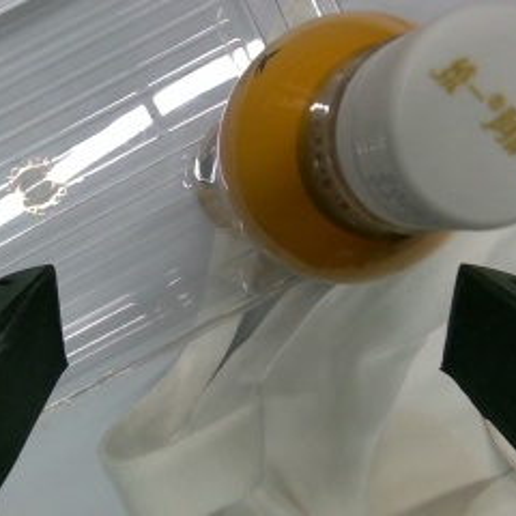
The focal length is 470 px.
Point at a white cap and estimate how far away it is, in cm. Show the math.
Location: (463, 119)
Edge pixels: (418, 28), (514, 221)
Size in the image = √((514 − 418)² + (221 − 28)²) = 216 px
True size ≈ 2.9 cm
Depth = focal length × true size ÷ size in the image = 470 × 2.9 ÷ 216 = 6.3 cm
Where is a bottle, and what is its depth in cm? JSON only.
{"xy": [400, 136], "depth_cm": 6.2}
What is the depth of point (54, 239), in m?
0.221
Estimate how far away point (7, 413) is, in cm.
7.4
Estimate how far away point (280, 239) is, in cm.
10.4
